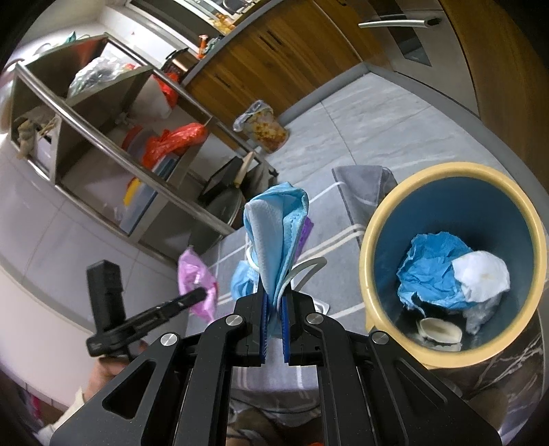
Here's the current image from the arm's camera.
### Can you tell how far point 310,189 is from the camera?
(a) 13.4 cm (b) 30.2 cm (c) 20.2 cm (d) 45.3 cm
d

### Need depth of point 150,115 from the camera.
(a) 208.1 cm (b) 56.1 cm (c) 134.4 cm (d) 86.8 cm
d

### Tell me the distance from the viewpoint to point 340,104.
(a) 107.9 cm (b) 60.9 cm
a

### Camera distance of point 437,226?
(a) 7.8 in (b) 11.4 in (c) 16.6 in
b

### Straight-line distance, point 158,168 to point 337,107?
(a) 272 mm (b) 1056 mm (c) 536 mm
b

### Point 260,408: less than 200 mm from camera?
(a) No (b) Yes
a

